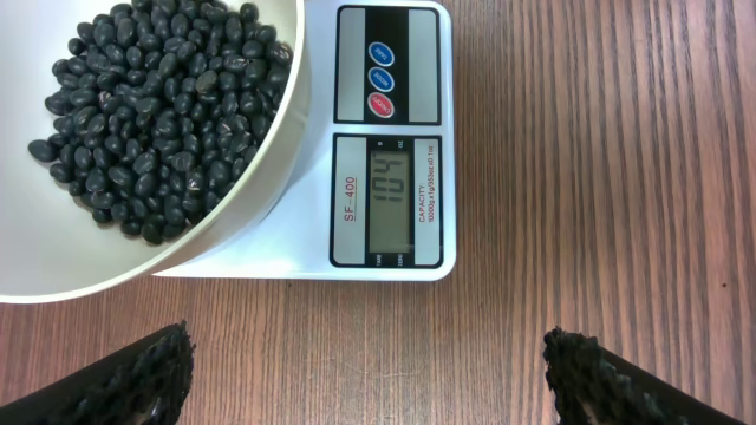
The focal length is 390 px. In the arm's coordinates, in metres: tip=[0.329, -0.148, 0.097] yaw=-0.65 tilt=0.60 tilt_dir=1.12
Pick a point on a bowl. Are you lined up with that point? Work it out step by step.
Bowl: at (69, 257)
Going straight down, the gripper lands at: (404, 305)
Offset right in the image ≈ -0.134 m
Offset up in the image ≈ 0.021 m
Image right, in the arm's axes = (cos(yaw), sin(yaw)) = (cos(-0.65), sin(-0.65)) = (0.796, -0.605)
Image up, in the arm's axes = (-sin(yaw), cos(yaw)) = (0.605, 0.796)
Move = offset right × image right + offset up × image up = -0.134 × (0.796, -0.605) + 0.021 × (0.605, 0.796) = (-0.094, 0.098) m
Goal = tip + move = (0.329, -0.148) + (-0.094, 0.098) = (0.235, -0.050) m
Distance to move = √((-0.094)² + 0.098²) = 0.136 m
Lined up (within 0.02 m)? 0.136 ≥ 0.02, so no
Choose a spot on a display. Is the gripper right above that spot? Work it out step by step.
Display: at (390, 161)
Going straight down, the gripper lands at: (404, 305)
Offset right in the image ≈ -0.006 m
Offset up in the image ≈ 0.073 m
Image right, in the arm's axes = (cos(yaw), sin(yaw)) = (cos(-0.65), sin(-0.65)) = (0.796, -0.605)
Image up, in the arm's axes = (-sin(yaw), cos(yaw)) = (0.605, 0.796)
Move = offset right × image right + offset up × image up = -0.006 × (0.796, -0.605) + 0.073 × (0.605, 0.796) = (0.039, 0.062) m
Goal = tip + move = (0.329, -0.148) + (0.039, 0.062) = (0.368, -0.086) m
Distance to move = √(0.039² + 0.062²) = 0.073 m
Lined up (within 0.02 m)? 0.073 ≥ 0.02, so no
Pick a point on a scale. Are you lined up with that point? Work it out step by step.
Scale: at (358, 224)
Going straight down, the gripper lands at: (404, 305)
Offset right in the image ≈ -0.022 m
Offset up in the image ≈ 0.040 m
Image right, in the arm's axes = (cos(yaw), sin(yaw)) = (cos(-0.65), sin(-0.65)) = (0.796, -0.605)
Image up, in the arm's axes = (-sin(yaw), cos(yaw)) = (0.605, 0.796)
Move = offset right × image right + offset up × image up = -0.022 × (0.796, -0.605) + 0.040 × (0.605, 0.796) = (0.007, 0.045) m
Goal = tip + move = (0.329, -0.148) + (0.007, 0.045) = (0.336, -0.103) m
Distance to move = √(0.007² + 0.045²) = 0.046 m
Lined up (within 0.02 m)? 0.046 ≥ 0.02, so no
